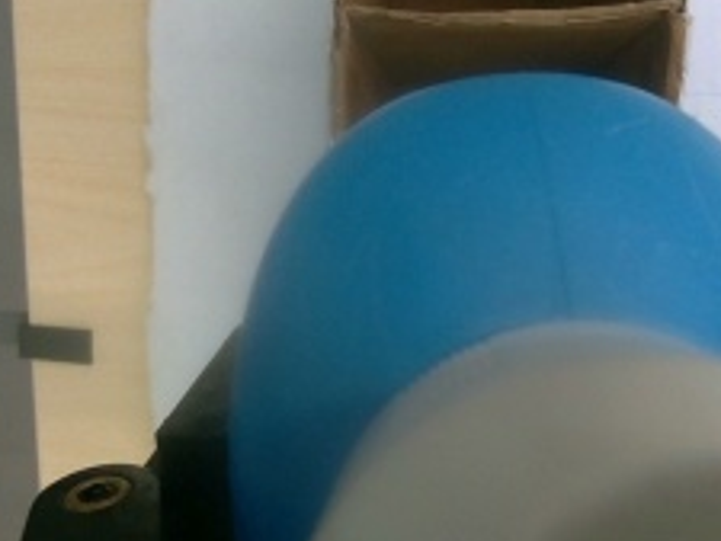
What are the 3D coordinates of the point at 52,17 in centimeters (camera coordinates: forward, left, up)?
(40.6, 16.7, 13.8)

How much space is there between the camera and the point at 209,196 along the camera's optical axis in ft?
1.286

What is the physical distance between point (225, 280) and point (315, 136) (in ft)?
0.307

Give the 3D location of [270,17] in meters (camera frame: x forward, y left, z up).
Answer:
(0.377, 0.045, 0.132)

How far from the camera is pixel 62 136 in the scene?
0.412 m

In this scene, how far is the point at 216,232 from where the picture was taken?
0.394 metres

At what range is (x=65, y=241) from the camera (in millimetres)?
419

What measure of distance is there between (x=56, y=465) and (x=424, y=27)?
36.1 cm

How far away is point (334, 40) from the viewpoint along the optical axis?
7.99 inches

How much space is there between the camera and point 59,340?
42.7 centimetres

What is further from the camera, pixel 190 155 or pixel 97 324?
pixel 97 324

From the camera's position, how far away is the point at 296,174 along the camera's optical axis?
0.383m

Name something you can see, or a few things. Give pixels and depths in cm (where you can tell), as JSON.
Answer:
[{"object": "open cardboard box", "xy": [501, 24], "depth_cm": 20.1}, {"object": "blue bottle", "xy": [517, 264]}]

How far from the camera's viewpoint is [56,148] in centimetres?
41.4

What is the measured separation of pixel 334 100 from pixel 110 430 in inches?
11.87

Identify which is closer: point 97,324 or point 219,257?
point 219,257

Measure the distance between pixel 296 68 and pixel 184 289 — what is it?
136mm
